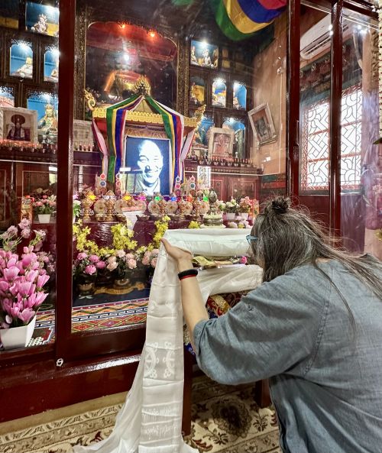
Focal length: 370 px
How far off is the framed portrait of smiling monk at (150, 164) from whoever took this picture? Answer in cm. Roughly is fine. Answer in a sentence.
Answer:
The framed portrait of smiling monk at (150, 164) lies at roughly 385 cm from the camera.
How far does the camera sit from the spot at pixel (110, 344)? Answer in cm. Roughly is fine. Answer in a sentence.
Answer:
The spot at pixel (110, 344) lies at roughly 285 cm from the camera.
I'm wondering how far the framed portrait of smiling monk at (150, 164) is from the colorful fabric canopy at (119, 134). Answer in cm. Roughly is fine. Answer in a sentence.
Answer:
The vector from the colorful fabric canopy at (119, 134) to the framed portrait of smiling monk at (150, 164) has a length of 43 cm.
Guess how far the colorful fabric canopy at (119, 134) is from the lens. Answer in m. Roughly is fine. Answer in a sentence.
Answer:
Relative to the camera, the colorful fabric canopy at (119, 134) sits at a depth of 3.72 m.
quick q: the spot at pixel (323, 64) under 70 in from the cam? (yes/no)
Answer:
no
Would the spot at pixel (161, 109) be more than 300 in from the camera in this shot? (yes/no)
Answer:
no
